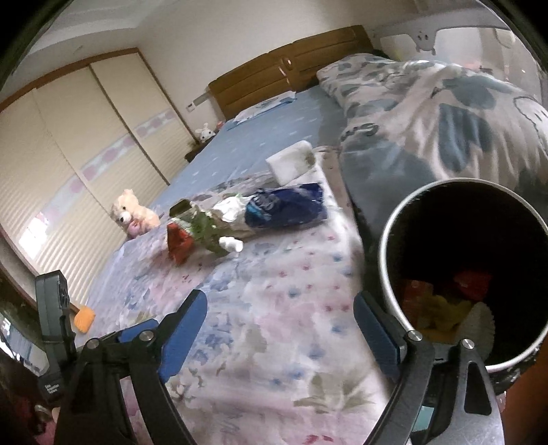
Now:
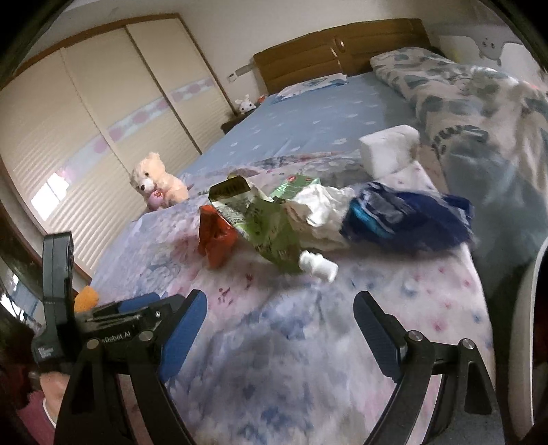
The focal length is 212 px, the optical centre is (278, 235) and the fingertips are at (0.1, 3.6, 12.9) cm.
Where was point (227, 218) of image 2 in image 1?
[183, 228]
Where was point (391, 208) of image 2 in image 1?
[268, 201]
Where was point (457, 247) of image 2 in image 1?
[321, 217]
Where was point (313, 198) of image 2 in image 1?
[225, 205]
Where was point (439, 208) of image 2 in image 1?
[294, 194]
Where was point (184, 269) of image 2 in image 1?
[160, 272]
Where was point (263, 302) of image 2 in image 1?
[207, 275]
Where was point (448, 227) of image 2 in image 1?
[303, 204]
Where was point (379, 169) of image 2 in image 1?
[282, 178]
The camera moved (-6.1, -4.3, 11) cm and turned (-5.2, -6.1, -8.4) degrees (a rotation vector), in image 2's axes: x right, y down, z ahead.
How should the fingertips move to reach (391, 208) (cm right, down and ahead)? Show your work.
Match in image 1: (268, 201)
Lens distortion: too large to triangulate
Depth ≈ 13.8 cm
Right of the camera ≈ 8.3 cm
Down from the camera ≈ -1.9 cm
From the fingertips = (right, down, depth) − fingertips = (8.3, -1.9, 13.8) − (0.1, 3.6, 12.9) = (8.2, -5.5, 0.9) cm
Between the fingers? no
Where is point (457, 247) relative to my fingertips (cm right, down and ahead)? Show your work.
Match in image 1: (321, 217)
Lens distortion: too large to triangulate
Depth ≈ 13.0 cm
Right of the camera ≈ 15.0 cm
Down from the camera ≈ 1.1 cm
From the fingertips = (right, down, depth) − fingertips = (15.0, 1.1, 13.0) − (0.1, 3.6, 12.9) = (14.9, -2.5, 0.1) cm
Between the fingers? no
